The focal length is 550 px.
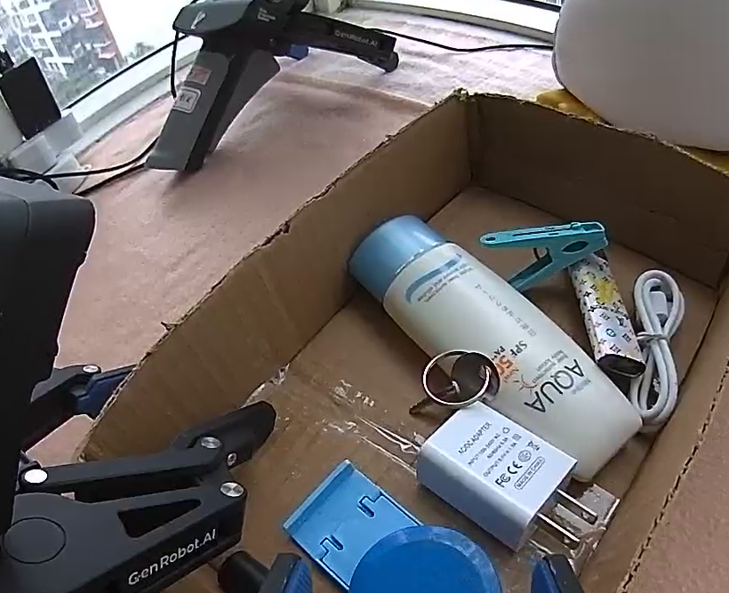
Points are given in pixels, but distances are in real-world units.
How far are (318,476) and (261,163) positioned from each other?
0.24 meters

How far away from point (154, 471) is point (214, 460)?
0.073ft

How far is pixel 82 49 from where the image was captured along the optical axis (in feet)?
1.56

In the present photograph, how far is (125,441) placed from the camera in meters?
0.19

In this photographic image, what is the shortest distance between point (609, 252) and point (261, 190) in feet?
0.70

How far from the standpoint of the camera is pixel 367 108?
404 millimetres

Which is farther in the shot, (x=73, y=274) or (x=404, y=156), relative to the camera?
(x=404, y=156)

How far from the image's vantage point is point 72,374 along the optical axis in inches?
7.90

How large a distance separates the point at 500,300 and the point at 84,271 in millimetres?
275

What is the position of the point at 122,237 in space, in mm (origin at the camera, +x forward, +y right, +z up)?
(354, -166, 47)

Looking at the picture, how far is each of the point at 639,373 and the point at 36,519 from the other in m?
0.22

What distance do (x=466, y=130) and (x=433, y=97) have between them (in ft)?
0.45

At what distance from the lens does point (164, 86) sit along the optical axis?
0.52m

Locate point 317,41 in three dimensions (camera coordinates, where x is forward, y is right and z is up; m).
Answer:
(0.377, -0.037, 0.191)

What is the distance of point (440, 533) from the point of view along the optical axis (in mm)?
160

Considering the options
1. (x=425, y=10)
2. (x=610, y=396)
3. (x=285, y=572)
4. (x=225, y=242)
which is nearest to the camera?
(x=285, y=572)

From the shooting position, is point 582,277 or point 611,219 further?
point 611,219

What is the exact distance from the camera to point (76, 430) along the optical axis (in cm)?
25.4

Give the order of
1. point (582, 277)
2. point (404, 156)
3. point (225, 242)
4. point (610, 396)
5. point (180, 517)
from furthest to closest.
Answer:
1. point (225, 242)
2. point (404, 156)
3. point (582, 277)
4. point (610, 396)
5. point (180, 517)

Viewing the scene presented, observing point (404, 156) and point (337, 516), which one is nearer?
point (337, 516)

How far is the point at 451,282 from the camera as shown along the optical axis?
0.23 metres

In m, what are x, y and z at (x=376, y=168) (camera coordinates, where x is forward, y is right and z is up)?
(0.250, 0.005, 0.060)

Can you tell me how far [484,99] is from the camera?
0.27m
